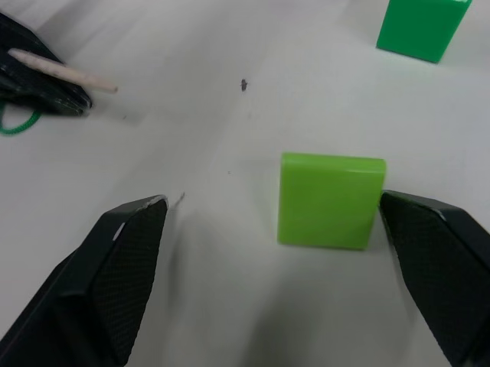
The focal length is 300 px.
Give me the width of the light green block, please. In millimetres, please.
29 millimeters.
